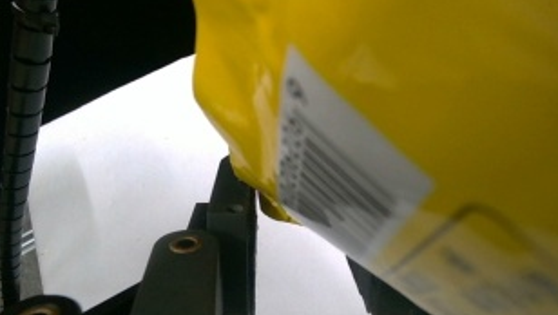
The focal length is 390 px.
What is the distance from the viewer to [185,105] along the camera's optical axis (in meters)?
0.36

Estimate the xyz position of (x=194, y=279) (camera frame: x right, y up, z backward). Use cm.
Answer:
(-1.4, -2.1, -6.6)

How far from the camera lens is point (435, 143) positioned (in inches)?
1.79

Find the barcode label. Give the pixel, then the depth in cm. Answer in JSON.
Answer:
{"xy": [337, 171], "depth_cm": 5.8}

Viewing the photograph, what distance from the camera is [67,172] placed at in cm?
33.1

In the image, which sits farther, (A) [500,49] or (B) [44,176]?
(B) [44,176]

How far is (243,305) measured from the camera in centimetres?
8.2

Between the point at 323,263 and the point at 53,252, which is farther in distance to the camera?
the point at 53,252

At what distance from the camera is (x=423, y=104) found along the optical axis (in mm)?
45

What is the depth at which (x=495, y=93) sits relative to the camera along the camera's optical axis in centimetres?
4.0

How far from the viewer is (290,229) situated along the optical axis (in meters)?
0.25

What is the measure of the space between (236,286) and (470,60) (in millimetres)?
62

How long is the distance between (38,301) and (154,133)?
293mm

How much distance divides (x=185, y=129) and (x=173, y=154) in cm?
3.0

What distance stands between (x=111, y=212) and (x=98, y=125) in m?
0.12

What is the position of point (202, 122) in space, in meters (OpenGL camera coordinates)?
(-0.067, 0.031, -0.341)

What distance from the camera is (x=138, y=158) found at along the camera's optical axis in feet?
1.06

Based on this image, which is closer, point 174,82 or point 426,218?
point 426,218
